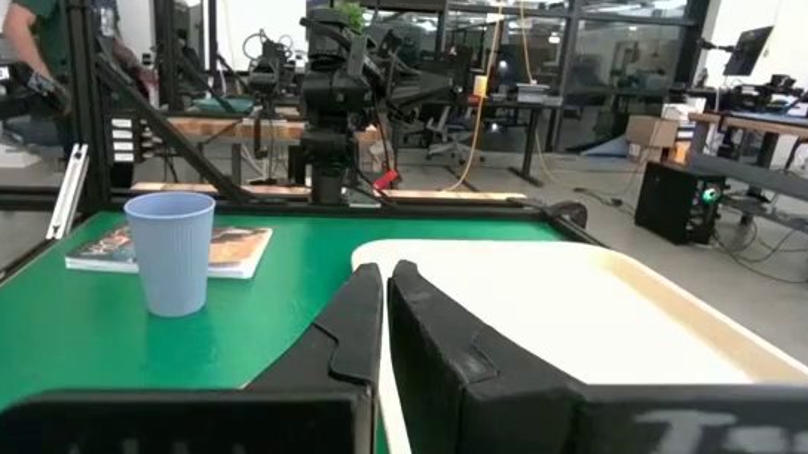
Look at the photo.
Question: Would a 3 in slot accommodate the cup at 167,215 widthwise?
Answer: Yes.

